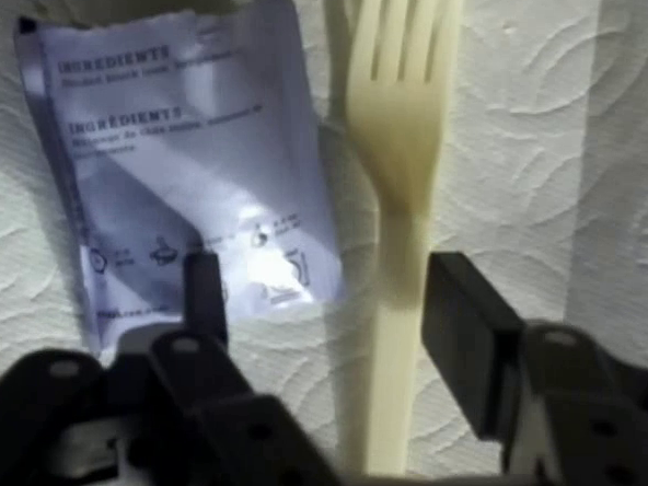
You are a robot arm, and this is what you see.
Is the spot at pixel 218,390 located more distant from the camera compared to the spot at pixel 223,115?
no

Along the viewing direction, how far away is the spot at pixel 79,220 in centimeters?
16 cm

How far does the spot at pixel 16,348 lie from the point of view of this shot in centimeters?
17 cm

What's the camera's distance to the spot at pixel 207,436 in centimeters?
10 cm

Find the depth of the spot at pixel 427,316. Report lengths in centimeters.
18 cm

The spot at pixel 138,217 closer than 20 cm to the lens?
yes

